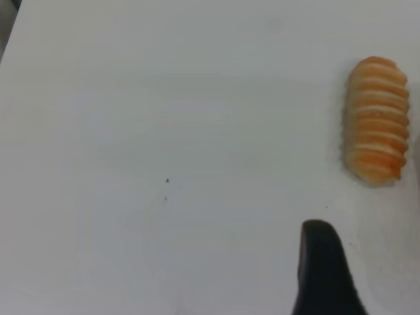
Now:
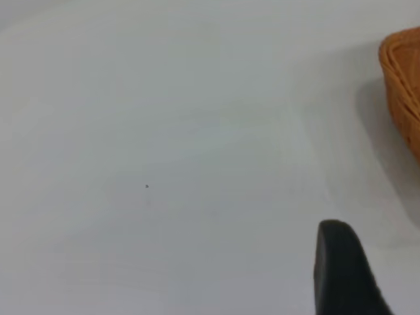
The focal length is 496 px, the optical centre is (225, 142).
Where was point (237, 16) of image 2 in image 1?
[311, 16]
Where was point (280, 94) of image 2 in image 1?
[333, 113]
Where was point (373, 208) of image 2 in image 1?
[401, 268]
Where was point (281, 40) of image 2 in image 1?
[351, 54]
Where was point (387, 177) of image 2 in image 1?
out of view
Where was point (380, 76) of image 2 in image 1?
out of view
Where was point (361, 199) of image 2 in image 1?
[390, 253]
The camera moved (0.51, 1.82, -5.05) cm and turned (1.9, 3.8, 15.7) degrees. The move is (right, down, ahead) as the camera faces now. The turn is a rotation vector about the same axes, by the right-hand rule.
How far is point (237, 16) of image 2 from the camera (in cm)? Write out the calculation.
Match in image 1: (311, 16)
Lens distortion: small
With the camera's turn undone = (311, 16) rotated by (-1.9, -3.8, -15.7) degrees = (243, 20)
Disparity in x = 243 - 237 = 6 px, too small to triangulate
Depth by eye ≈ 66.6 cm
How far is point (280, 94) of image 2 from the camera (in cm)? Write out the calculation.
Match in image 1: (333, 113)
Lens distortion: small
With the camera's turn undone = (333, 113) rotated by (-1.9, -3.8, -15.7) degrees = (290, 106)
Disparity in y = 106 - 94 = 12 px
Pixels from centre = 106 - 142 = -36 px
Depth = (focal length * move down - pixels from centre * move ahead) / disparity = (496 * 1.82 - (-36) * (-5.05)) / 12 = (902.72 - 181.8) / 12 = 720.92 / 12 = 60.1 cm
